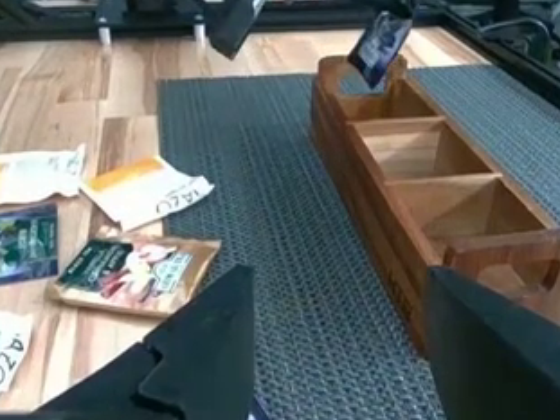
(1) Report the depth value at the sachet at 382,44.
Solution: 15.2 inches.
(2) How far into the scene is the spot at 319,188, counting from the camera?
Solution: 15.9 inches.
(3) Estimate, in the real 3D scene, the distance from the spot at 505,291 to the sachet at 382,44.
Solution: 7.6 inches.
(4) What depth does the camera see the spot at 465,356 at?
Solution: 3.3 inches.
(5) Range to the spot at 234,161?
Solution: 17.1 inches.
